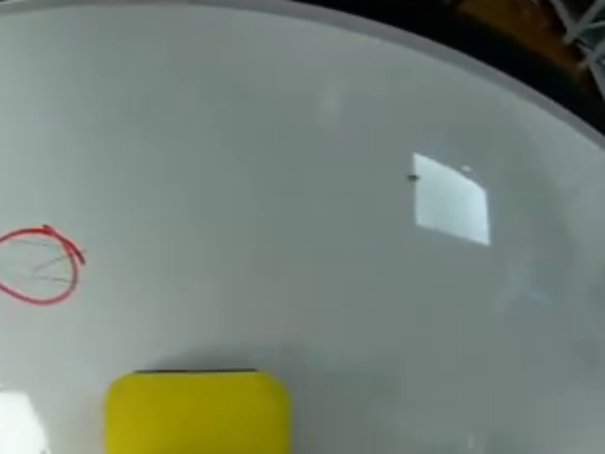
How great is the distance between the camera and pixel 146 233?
0.133 meters

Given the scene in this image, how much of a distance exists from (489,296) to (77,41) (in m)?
0.219

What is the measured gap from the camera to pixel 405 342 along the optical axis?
0.141 m

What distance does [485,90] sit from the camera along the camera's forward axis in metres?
0.205

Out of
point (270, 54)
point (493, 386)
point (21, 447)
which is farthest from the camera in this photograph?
point (270, 54)

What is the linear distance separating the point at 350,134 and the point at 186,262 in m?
0.087

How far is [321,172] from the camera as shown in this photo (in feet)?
0.517

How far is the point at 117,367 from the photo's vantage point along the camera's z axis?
115 millimetres

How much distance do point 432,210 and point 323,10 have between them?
0.120 meters

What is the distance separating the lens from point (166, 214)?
0.138 meters

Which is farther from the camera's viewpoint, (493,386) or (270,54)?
(270,54)

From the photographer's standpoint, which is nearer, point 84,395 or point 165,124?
point 84,395

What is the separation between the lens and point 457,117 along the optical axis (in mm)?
189

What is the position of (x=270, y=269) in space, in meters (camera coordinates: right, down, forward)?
(-0.011, 0.015, 0.139)

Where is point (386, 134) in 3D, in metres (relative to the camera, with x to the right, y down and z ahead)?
(0.038, -0.041, 0.173)

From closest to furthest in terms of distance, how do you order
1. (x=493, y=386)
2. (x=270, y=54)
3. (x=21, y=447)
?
1. (x=21, y=447)
2. (x=493, y=386)
3. (x=270, y=54)

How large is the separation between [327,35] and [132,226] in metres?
0.135

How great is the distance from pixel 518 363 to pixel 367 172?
10.3cm

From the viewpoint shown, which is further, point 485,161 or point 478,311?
point 485,161

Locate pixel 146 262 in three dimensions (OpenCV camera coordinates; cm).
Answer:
(-5.3, 1.1, 13.0)

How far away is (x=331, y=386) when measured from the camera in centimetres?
12.9

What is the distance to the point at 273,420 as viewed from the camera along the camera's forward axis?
0.092 meters

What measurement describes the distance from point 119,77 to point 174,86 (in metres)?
0.026
